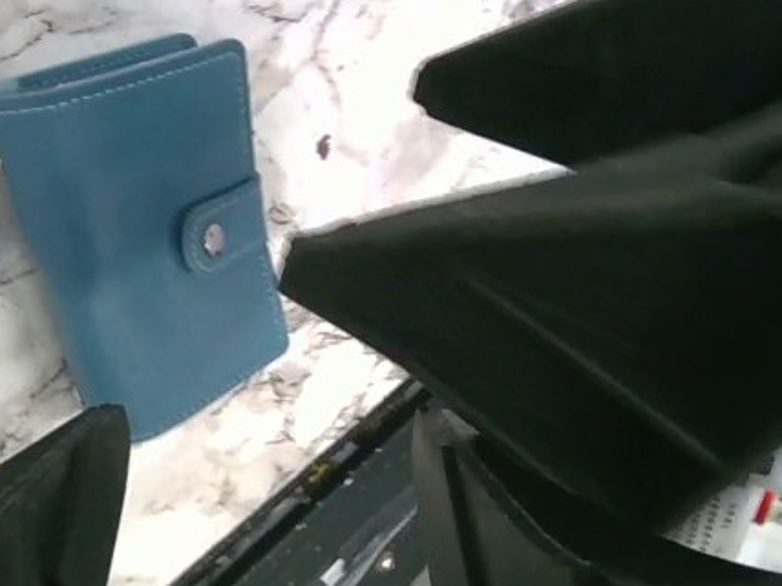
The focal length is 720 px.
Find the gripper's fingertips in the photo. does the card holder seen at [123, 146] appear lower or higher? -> higher
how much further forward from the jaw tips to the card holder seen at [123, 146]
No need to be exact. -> 7cm
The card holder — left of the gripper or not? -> yes
